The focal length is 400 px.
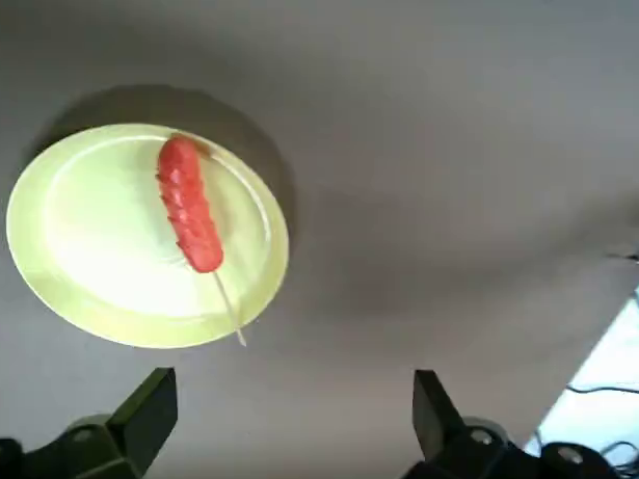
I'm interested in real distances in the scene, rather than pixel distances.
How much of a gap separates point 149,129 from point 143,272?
116 millimetres

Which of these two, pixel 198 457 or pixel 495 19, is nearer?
pixel 495 19

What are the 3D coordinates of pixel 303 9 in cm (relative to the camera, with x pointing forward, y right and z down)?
(23.3, -0.9, -13.2)

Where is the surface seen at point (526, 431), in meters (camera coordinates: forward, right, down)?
(0.532, 0.277, 0.258)

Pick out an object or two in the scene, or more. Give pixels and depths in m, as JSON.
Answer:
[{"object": "sausage", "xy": [190, 205], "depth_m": 0.255}, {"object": "thin wooden skewer", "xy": [230, 308], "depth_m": 0.332}]

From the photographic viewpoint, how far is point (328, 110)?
26.6 cm

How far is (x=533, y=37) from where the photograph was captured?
10.33 inches

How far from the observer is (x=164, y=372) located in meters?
0.133

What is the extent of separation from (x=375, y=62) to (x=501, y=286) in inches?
9.45

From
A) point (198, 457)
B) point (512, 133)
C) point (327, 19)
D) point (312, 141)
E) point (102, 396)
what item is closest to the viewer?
point (327, 19)

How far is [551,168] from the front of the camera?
1.042 ft

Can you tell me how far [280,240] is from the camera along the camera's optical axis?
0.296 metres

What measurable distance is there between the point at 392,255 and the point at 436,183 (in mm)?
69

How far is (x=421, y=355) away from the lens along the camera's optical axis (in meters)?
0.413

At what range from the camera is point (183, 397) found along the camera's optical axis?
389 mm

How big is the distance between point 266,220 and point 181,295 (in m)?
0.098

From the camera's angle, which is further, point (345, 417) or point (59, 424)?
point (345, 417)

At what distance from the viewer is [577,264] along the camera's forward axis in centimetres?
37.8
